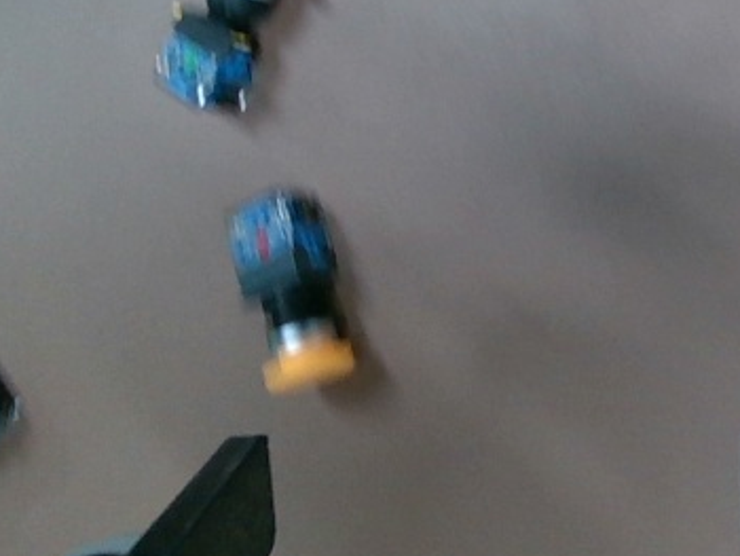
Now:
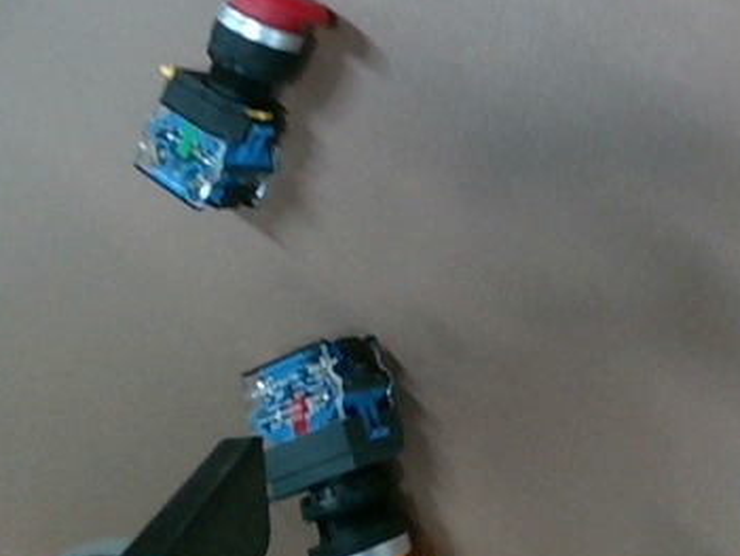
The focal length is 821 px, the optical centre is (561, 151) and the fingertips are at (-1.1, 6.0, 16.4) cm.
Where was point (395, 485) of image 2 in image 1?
[327, 292]
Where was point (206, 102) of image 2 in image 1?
[203, 32]
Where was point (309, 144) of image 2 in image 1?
[279, 70]
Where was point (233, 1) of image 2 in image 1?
out of view
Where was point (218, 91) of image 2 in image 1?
[213, 25]
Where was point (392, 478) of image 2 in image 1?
[325, 289]
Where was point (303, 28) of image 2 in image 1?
out of view
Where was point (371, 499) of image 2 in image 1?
[309, 301]
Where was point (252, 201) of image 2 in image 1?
[237, 107]
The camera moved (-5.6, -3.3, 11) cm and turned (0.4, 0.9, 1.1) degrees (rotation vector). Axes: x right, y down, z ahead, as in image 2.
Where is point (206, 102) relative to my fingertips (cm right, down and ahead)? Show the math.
Same point in image 1: (203, 32)
Lens distortion: small
With the camera's turn undone = (203, 32) rotated by (-0.4, -0.9, -1.1) degrees = (186, 44)
Shift in y = 44 − 102 = -58 px
Pixels from centre = 44 − 151 = -107 px
Depth = (focal length × move down − pixels from centre × move ahead) / shift = (821 × (-3.3) − (-107) × 11) / (-58) = (-2709.3 − (-1177)) / (-58) = -1532.3 / (-58) = 26.4 cm
Right of the camera = (x − centre x) × depth / focal length = (206 − 561) × 26.4 / 821 = -11.4 cm
Down from the camera = (y − centre y) × depth / focal length = (102 − 151) × 26.4 / 821 = -1.6 cm
Offset = (right, down, depth) − fingertips = (-11.4, -1.6, 26.4) − (-1.1, 6.0, 16.4) = (-10.3, -7.6, 10.0) cm
Between the fingers? no
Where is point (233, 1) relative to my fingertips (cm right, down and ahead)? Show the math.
Same point in image 1: out of view, so can't triangulate
Depth ≈ 26.7 cm
Right of the camera = (x − centre x) × depth / focal length = (233 − 561) × 26.7 / 821 = -10.7 cm
Down from the camera = (y − centre y) × depth / focal length = (1 − 151) × 26.7 / 821 = -4.9 cm
Offset = (right, down, depth) − fingertips = (-10.7, -4.9, 26.7) − (-1.1, 6.0, 16.4) = (-9.6, -10.9, 10.3) cm
Between the fingers? no
